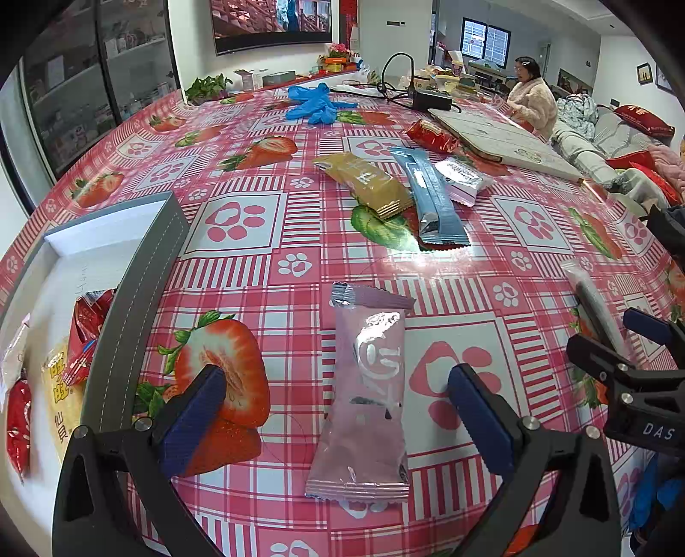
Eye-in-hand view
The picture puts the spot at pixel [330, 226] at a depth of 17 cm.
The range from the camera to the spot at pixel [171, 326] is 12 cm.
By my estimate, the spot at pixel [288, 73] is 175 cm from the camera.
